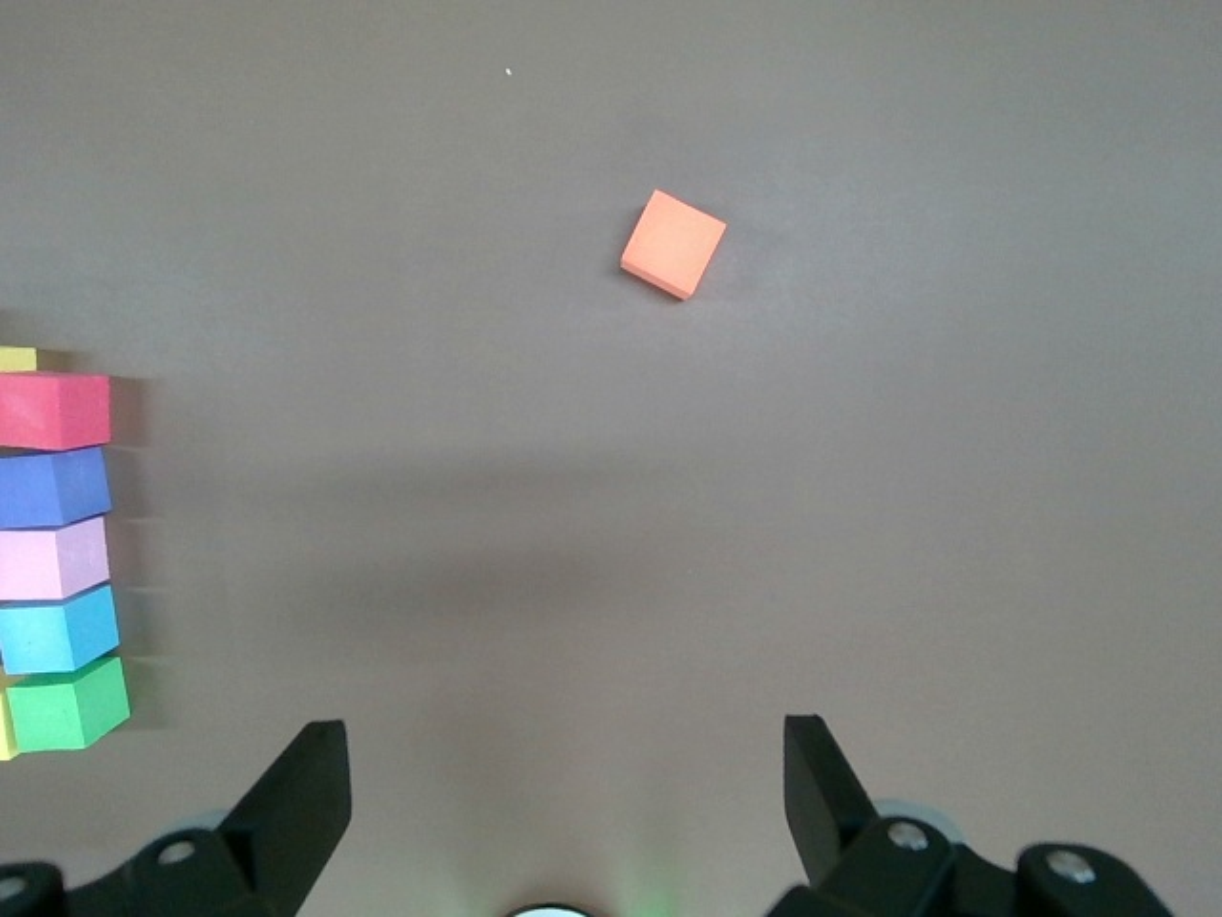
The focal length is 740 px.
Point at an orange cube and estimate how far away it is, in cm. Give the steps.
Pixel: (673, 243)
Edge pixels: (652, 282), (690, 207)
Span in the image = sqrt((690 - 652)^2 + (282 - 207)^2) = 84 px
Real span ≈ 6.3 cm
Depth = focal length * real span / span in the image = 740 * 6.3 / 84 = 55.5 cm
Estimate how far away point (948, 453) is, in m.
0.65
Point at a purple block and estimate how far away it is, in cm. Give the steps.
Pixel: (48, 564)
Edge pixels: (48, 530), (57, 599)
Span in the image = sqrt((57 - 48)^2 + (599 - 530)^2) = 70 px
Real span ≈ 5.9 cm
Depth = focal length * real span / span in the image = 740 * 5.9 / 70 = 62.4 cm
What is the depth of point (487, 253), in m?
0.63
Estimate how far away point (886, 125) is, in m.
0.61
